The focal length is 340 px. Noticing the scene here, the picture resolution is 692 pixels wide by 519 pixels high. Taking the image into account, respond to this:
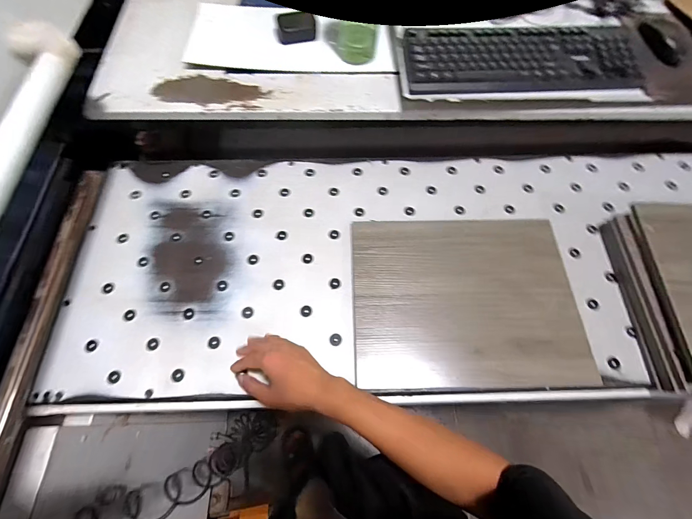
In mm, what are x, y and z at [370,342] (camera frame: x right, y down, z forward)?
(39, 135, 549)

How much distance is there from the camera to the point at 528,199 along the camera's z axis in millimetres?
678

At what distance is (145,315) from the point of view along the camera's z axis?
57.2 cm

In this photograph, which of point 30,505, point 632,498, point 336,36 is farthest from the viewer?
point 632,498

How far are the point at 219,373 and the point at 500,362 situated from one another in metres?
0.450

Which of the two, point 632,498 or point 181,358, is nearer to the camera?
point 181,358

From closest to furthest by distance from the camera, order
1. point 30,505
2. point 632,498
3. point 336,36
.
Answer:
point 30,505, point 336,36, point 632,498

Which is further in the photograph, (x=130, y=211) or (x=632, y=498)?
(x=632, y=498)

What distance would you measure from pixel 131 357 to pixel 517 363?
0.624 meters

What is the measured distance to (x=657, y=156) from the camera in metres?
0.716

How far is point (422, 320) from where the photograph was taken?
0.560 metres

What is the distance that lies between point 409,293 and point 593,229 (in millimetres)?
397

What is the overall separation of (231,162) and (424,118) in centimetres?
39.7

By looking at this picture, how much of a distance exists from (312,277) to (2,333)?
1.717 feet

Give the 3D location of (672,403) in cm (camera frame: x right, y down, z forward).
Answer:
(130.5, 57.4, 134.6)

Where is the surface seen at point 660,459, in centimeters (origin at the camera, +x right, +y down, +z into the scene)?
(124.2, 79.0, 132.8)

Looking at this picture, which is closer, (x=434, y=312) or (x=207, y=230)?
(x=434, y=312)

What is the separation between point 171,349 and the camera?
0.552m

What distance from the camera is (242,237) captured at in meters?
0.633

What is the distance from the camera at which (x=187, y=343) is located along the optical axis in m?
0.554

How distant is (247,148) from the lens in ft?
3.581

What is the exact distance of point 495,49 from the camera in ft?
1.945

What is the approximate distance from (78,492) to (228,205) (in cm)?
55.2
